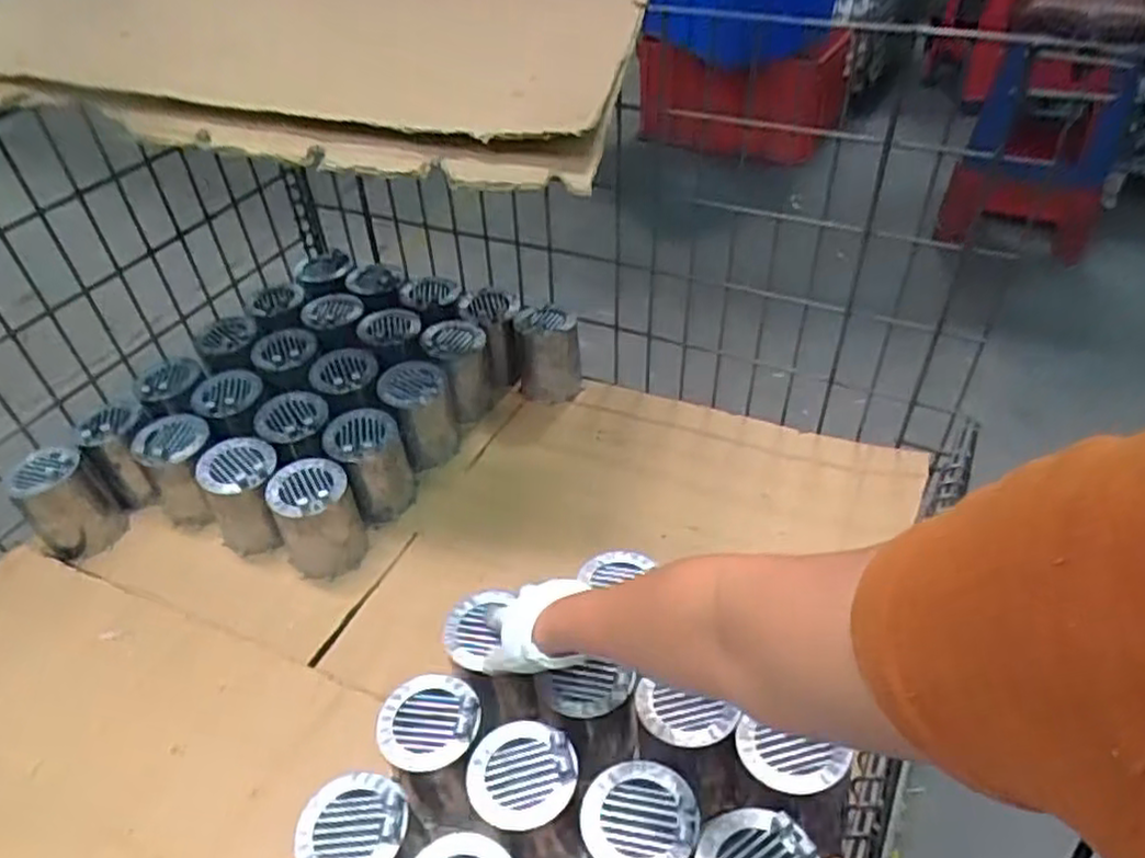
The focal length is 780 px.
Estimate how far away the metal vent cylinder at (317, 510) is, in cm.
91.5
